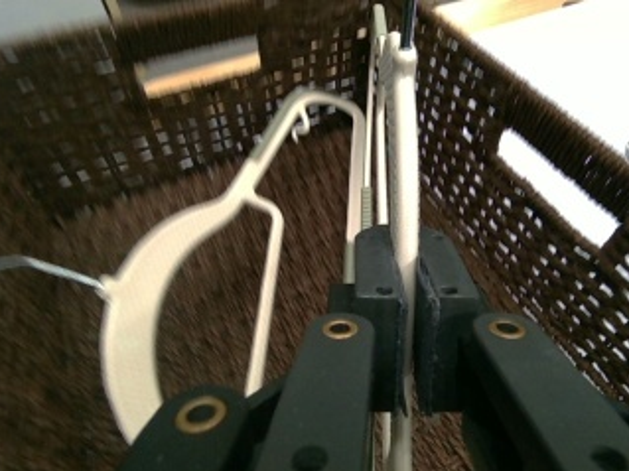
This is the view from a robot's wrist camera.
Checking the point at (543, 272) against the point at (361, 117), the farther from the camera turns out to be the point at (361, 117).
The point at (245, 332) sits 26 cm from the camera.
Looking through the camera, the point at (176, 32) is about 26 cm away.
